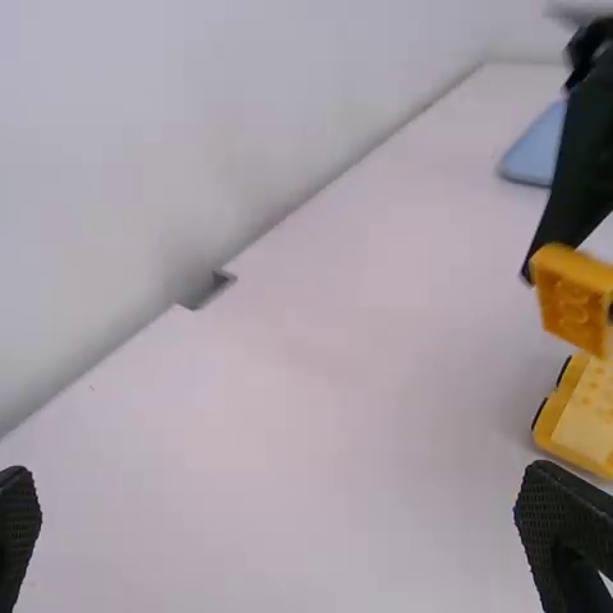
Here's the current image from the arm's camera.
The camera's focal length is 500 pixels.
Q1. For a loop over y counting down from height-1 in top-left-origin pixel coordinates, which is reached first, the yellow car or the orange-yellow block located at 576,284?
A1. the yellow car

Q2. To get the yellow car out of the picture by the longest sideways route, do I slide it left or right?
A2. left

Q3. Would tapping the yellow car from the left move it closer to the middle of the image?
A3. no

